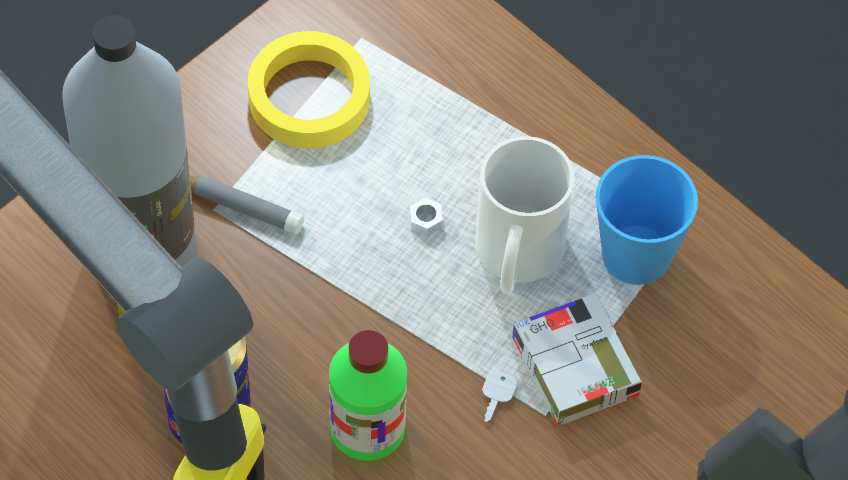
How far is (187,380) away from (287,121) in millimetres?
588

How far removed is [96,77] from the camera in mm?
1958

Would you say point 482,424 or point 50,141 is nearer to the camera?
point 50,141

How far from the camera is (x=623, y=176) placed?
7.101 ft

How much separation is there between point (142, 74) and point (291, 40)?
335 millimetres

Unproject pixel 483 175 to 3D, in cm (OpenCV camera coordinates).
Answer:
(4.7, -5.1, 212.2)

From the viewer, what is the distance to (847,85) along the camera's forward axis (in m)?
3.192

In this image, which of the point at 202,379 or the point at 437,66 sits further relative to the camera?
the point at 437,66

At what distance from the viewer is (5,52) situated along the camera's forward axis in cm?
318.8

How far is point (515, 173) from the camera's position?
7.160ft

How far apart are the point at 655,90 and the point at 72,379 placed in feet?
3.976

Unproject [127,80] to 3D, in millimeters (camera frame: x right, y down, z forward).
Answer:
(-215, -116, 1956)

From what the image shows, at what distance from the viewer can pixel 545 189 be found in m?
2.194

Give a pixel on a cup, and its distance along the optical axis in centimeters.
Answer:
[643,216], 220.9 centimeters

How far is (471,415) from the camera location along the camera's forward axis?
7.002 feet

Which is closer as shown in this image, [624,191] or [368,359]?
[368,359]

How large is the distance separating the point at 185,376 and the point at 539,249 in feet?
1.778

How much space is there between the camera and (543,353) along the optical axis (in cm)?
213.2
